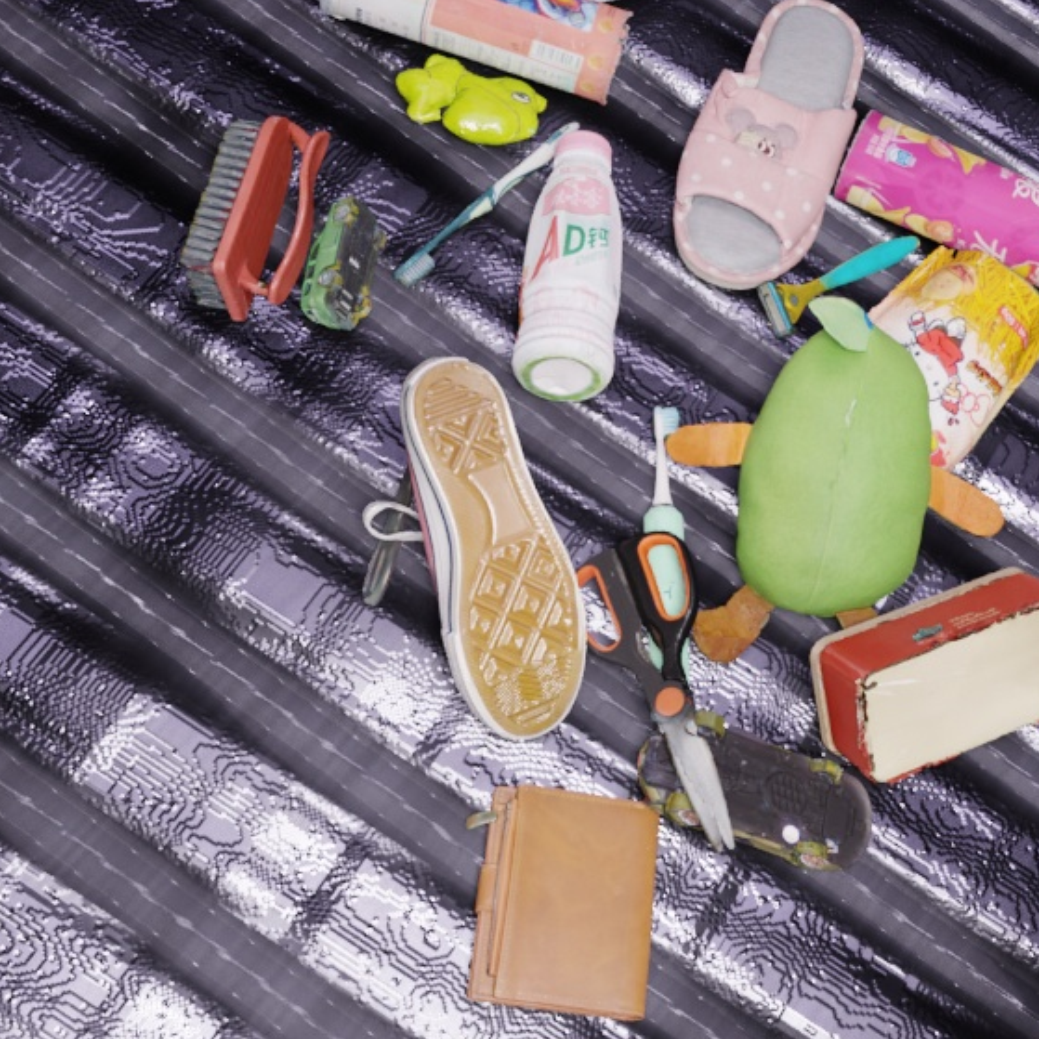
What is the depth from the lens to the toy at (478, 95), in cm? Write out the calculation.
Edge pixels: (393, 80), (538, 125)
Physical size across the line of sight ≈ 10.9 cm
Size in pixels = √((538 − 393)² + (125 − 80)²) = 152 px
Focal length ≈ 1710 px
Depth = focal length × physical size ÷ size in pixels = 1710 × 10.9 ÷ 152 = 122.6 cm
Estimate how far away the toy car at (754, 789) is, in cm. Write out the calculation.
Edge pixels: (639, 749), (869, 837)
Physical size across the line of sight ≈ 15.4 cm
Size in pixels = √((869 − 639)² + (837 − 749)²) = 246 px
Depth = focal length × physical size ÷ size in pixels = 1710 × 15.4 ÷ 246 = 107.0 cm
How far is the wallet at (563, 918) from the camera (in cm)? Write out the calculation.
Edge pixels: (563, 789), (563, 1014)
Physical size across the line of sight ≈ 13.4 cm
Size in pixels = 1014 − 789 = 225 px
Depth = focal length × physical size ÷ size in pixels = 1710 × 13.4 ÷ 225 = 101.8 cm
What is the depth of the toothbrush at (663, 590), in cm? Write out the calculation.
Edge pixels: (657, 408), (677, 711)
Physical size across the line of sight ≈ 20.0 cm
Size in pixels = √((677 − 657)² + (711 − 408)²) = 304 px
Depth = focal length × physical size ÷ size in pixels = 1710 × 20.0 ÷ 304 = 112.5 cm
